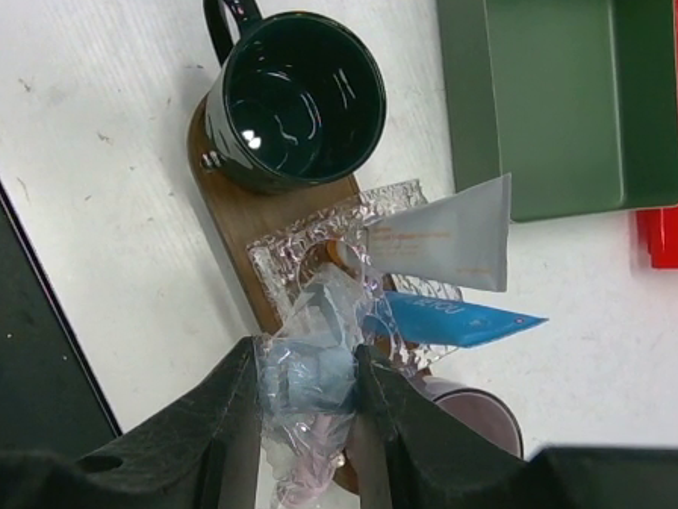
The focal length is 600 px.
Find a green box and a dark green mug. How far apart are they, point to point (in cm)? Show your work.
Green box: pixel (559, 31), depth ≈ 50.0 cm
Dark green mug: pixel (297, 99), depth ≈ 38.2 cm
Gap across the image ≈ 23.6 cm
Depth gap = 50.0 - 38.2 = 11.8 cm
Total distance = √(gap across the image² + depth gap²) = √(23.6² + 11.8²) = 26.4 cm
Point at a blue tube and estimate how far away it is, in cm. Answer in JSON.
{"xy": [424, 318], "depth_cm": 31.5}
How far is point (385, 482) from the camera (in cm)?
7.8
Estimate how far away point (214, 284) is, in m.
0.403
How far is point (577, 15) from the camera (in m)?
0.506
